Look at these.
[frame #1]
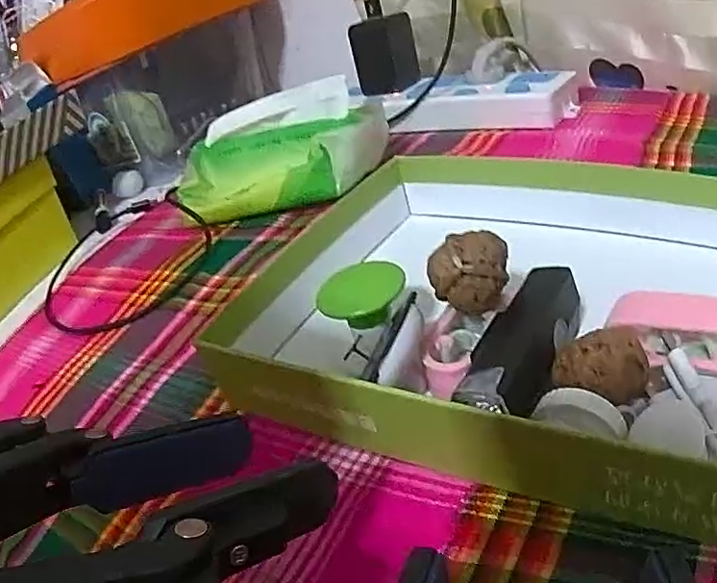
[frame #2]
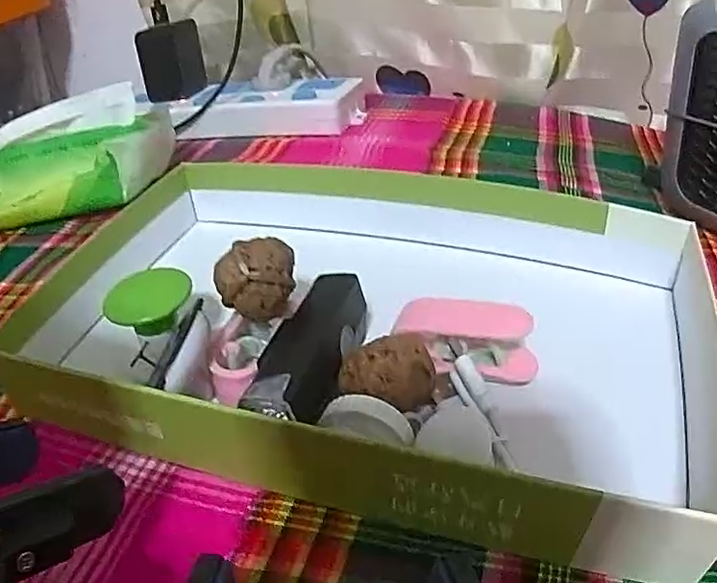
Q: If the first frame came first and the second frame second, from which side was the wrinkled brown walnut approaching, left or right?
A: right
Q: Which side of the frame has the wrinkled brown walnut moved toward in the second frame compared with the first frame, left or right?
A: left
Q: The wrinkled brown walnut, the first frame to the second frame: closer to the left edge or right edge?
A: left edge
